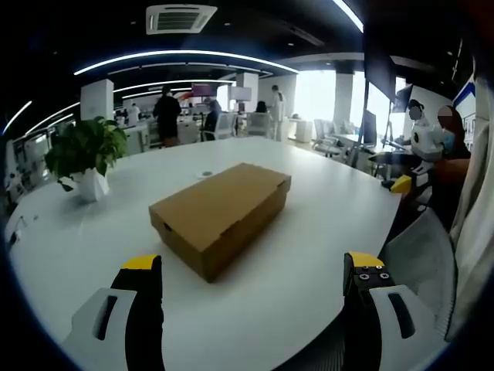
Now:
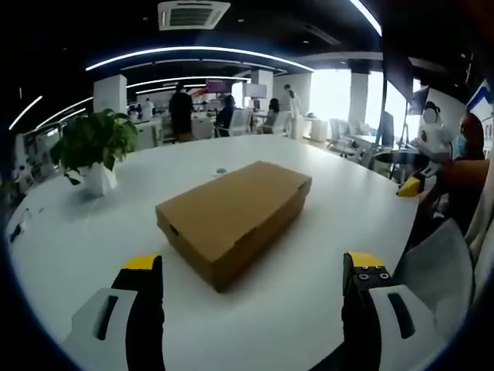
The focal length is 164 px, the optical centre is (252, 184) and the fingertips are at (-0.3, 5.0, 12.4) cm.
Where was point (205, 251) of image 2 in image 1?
[195, 242]
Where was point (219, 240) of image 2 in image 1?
[207, 233]
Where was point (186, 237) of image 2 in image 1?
[178, 232]
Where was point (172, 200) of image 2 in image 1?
[164, 201]
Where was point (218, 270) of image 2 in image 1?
[207, 259]
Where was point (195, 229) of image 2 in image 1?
[186, 224]
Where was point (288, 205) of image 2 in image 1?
[268, 201]
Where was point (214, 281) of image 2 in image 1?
[205, 272]
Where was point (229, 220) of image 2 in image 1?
[215, 216]
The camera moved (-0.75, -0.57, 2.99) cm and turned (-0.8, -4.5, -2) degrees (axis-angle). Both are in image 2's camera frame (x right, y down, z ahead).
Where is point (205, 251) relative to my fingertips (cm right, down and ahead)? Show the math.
Match in image 1: (195, 242)
Lens distortion: small
Without the rotation = (195, 242) rotated by (0.8, 4.5, 2) degrees = (207, 236)
Shift in y = 236 - 251 = -15 px
Pixels from centre = 236 - 184 = 52 px
Depth = (focal length × move down - pixels from centre × move ahead) / shift = (164 × (-0.57) - 52 × 2.99) / (-15) = (-93.48 - 155.48) / (-15) = -248.96 / (-15) = 16.6 cm
Right of the camera ≈ -5.2 cm
Down from the camera ≈ 7.5 cm
Offset = (right, down, depth) - fingertips = (-5.2, 7.5, 16.6) - (-0.3, 5.0, 12.4) = (-4.9, 2.5, 4.2) cm
Would the fingertips close on that exact spot? no
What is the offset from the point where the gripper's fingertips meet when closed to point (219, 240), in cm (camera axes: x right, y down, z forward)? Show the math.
Match in image 1: (207, 233)
Lens distortion: small
Without the rotation = (207, 233) rotated by (0.8, 4.5, 2) degrees = (219, 228)
Shift in y = 228 - 240 = -12 px
Pixels from centre = 228 - 184 = 44 px
Depth = (focal length × move down - pixels from centre × move ahead) / shift = (164 × (-0.57) - 44 × 2.99) / (-12) = (-93.48 - 131.56) / (-12) = -225.04 / (-12) = 18.8 cm
Right of the camera ≈ -4.1 cm
Down from the camera ≈ 6.9 cm
Offset = (right, down, depth) - fingertips = (-4.1, 6.9, 18.8) - (-0.3, 5.0, 12.4) = (-3.8, 1.9, 6.4) cm
Would the fingertips close on that exact spot? no
